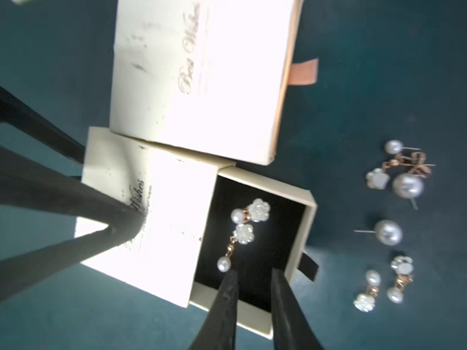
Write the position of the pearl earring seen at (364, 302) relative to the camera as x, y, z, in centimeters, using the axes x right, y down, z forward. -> [7.7, 7.8, 12.7]
